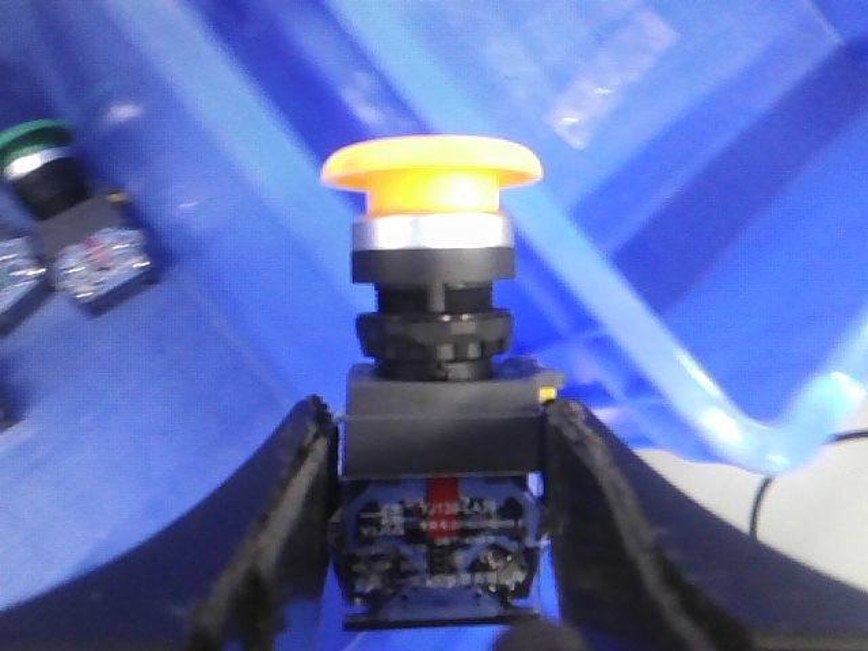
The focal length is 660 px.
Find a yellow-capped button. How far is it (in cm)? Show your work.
Pixel: (411, 175)
Opposite edges: (323, 179), (541, 169)
Size in the image = sqrt((541 - 323)**2 + (179 - 169)**2) = 218 px
True size ~ 3.6 cm
Depth = focal length * true size / size in the image = 660 * 3.6 / 218 = 10.9 cm
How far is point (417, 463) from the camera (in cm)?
10.3
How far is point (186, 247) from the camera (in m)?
0.267
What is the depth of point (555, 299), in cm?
20.2
